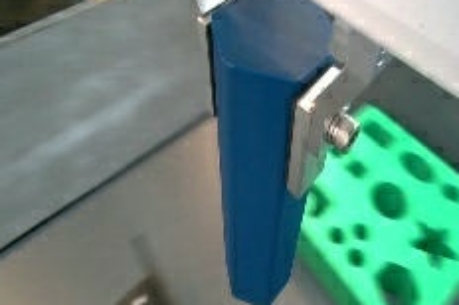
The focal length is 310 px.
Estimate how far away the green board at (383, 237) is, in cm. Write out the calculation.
Real span ≈ 23.2 cm
Edges: (335, 299), (442, 162)
Span in pixels = √((442 − 335)² + (299 − 162)²) = 174 px
Depth = focal length × real span ÷ span in pixels = 310 × 23.2 ÷ 174 = 41.3 cm
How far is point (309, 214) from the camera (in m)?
0.418
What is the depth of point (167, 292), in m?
0.416
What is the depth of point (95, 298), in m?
0.416
